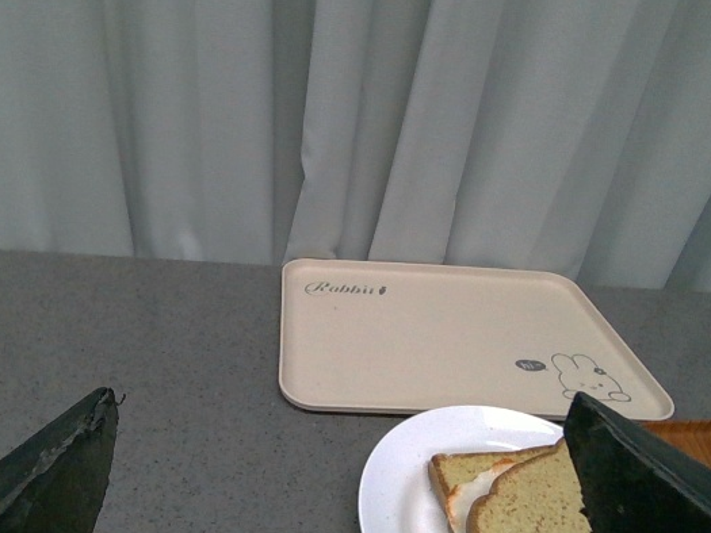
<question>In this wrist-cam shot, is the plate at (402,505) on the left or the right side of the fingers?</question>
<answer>right</answer>
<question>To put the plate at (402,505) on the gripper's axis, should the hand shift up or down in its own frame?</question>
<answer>down</answer>
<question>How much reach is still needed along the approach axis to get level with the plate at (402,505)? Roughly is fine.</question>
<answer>0.19 meters</answer>
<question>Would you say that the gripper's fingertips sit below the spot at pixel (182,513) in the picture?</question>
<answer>no</answer>
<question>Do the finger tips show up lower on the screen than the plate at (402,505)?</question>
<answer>no</answer>
